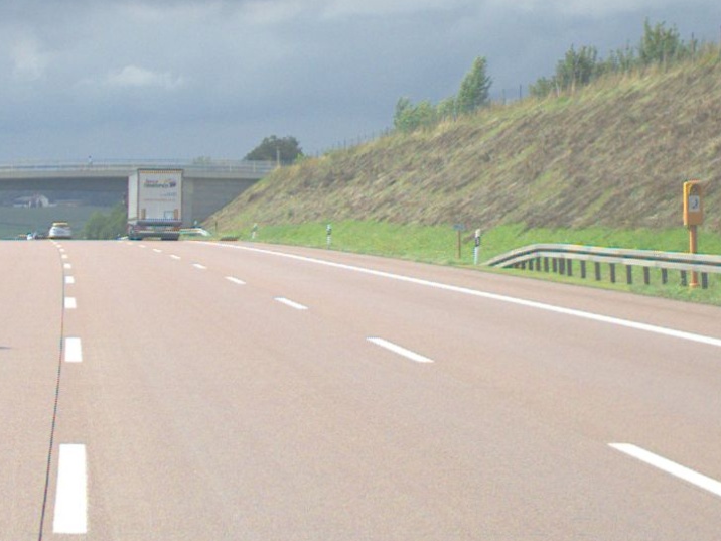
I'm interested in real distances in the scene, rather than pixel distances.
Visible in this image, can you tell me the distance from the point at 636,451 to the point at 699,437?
1.49 metres

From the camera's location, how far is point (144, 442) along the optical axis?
21.6 meters

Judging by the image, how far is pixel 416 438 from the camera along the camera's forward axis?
2219cm

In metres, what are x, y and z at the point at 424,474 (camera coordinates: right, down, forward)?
(0.36, 1.13, 19.32)

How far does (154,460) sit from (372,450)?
1.69 meters

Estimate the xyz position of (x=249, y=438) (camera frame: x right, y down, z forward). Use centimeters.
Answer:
(-71, 107, 2203)

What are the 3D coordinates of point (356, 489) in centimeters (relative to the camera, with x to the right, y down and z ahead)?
(-2, 115, 1838)

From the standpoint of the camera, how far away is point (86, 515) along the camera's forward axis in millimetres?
16640

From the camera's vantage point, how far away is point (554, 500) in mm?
17710

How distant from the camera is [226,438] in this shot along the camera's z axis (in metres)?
22.1

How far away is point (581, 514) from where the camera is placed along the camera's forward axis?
1703 centimetres

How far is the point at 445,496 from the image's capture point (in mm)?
17946

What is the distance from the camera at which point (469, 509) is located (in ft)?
56.2

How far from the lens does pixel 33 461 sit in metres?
19.9
